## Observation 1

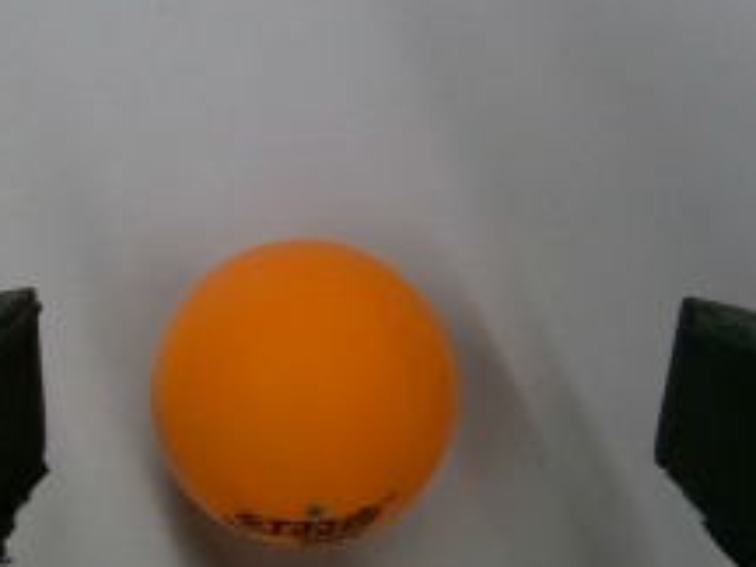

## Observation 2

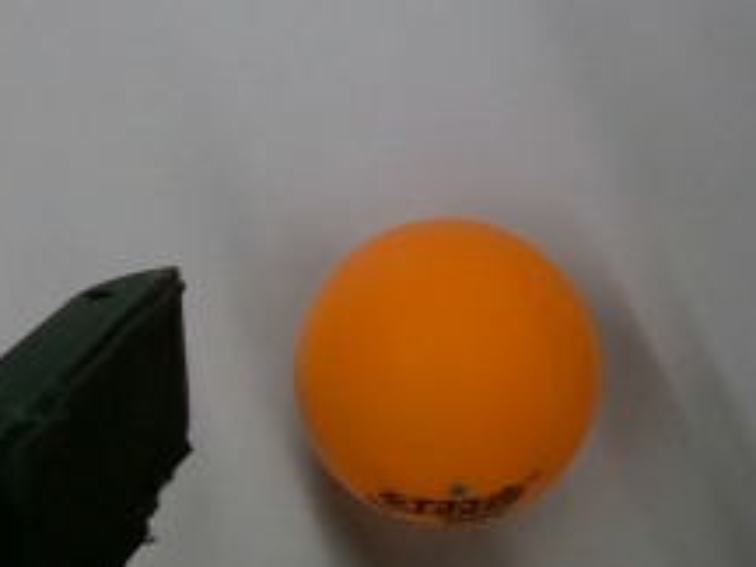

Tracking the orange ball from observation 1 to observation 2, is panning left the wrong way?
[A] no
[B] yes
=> [B]
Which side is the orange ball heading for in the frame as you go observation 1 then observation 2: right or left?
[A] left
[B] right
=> [B]
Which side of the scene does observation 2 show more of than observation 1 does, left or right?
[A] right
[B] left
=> [B]
